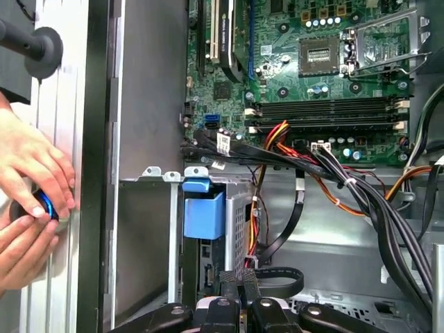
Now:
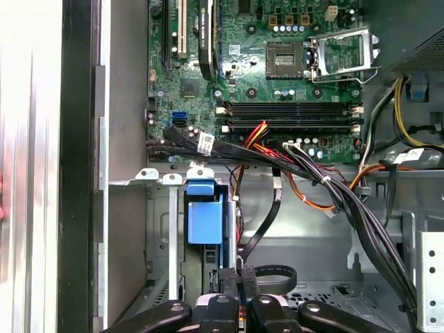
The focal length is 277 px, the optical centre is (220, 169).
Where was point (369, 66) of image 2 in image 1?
[416, 53]
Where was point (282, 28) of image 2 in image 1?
[316, 22]
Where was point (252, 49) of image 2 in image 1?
[284, 48]
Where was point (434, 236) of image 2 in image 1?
out of view
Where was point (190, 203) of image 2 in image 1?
[187, 199]
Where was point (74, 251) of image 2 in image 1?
[90, 235]
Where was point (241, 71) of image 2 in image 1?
[272, 71]
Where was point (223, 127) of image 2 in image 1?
[250, 128]
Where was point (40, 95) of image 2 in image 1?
hidden
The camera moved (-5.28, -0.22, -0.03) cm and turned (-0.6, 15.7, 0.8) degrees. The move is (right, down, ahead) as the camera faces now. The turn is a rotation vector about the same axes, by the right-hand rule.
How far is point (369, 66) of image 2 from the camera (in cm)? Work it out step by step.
In image 1: (416, 53)
Lens distortion: small
Corrected for the turn = (416, 53) rotated by (0.6, -15.7, -0.8) degrees = (318, 63)
Parallax in x = 318 - 369 = -51 px
Pixels from centre = 318 - 220 = 98 px
Depth = (focal length × move right - pixels from centre × move ahead) / parallax = (277 × (-5.28) - 98 × (-0.03)) / (-51) = (-1462.56 - (-2.94)) / (-51) = -1459.62 / (-51) = 28.6 cm
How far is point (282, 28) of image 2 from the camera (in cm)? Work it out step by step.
In image 1: (316, 22)
Lens distortion: small
Corrected for the turn = (316, 22) rotated by (0.6, -15.7, -0.8) degrees = (235, 25)
Parallax in x = 235 - 282 = -47 px
Pixels from centre = 235 - 220 = 15 px
Depth = (focal length × move right - pixels from centre × move ahead) / parallax = (277 × (-5.28) - 15 × (-0.03)) / (-47) = (-1462.56 - (-0.45)) / (-47) = -1462.11 / (-47) = 31.1 cm
